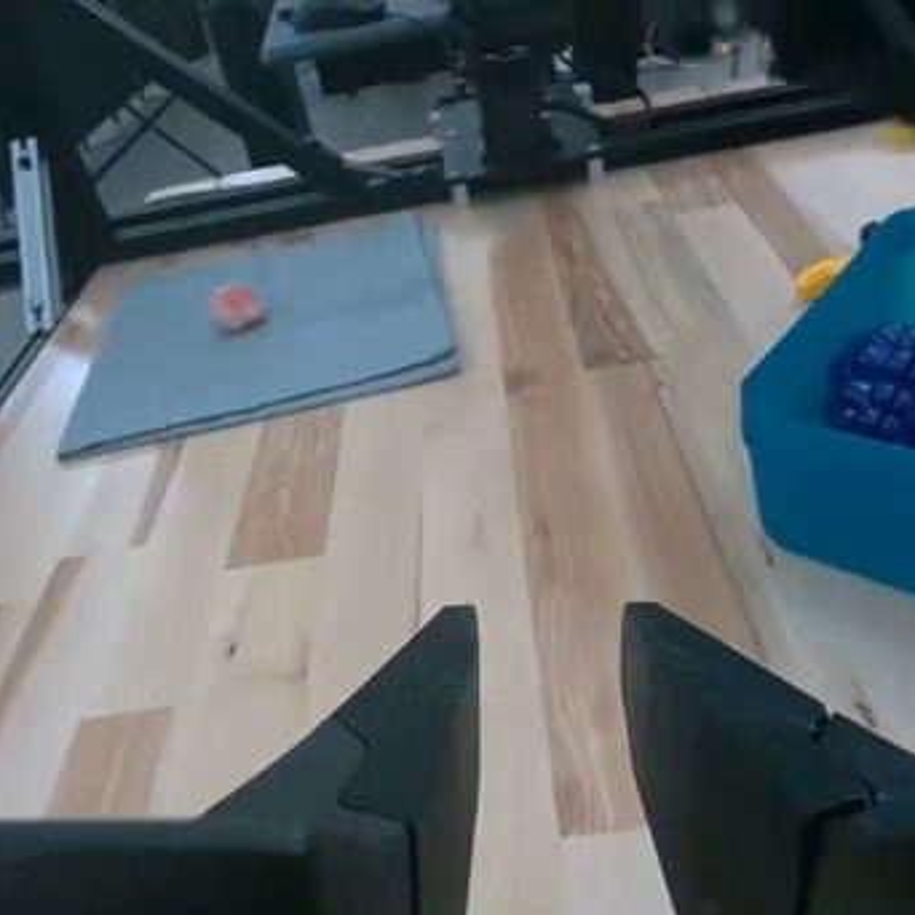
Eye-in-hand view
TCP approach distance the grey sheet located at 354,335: 17.1 inches
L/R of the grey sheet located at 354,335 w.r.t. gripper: left
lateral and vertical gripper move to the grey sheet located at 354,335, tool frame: left by 3.2 inches and down by 1.8 inches
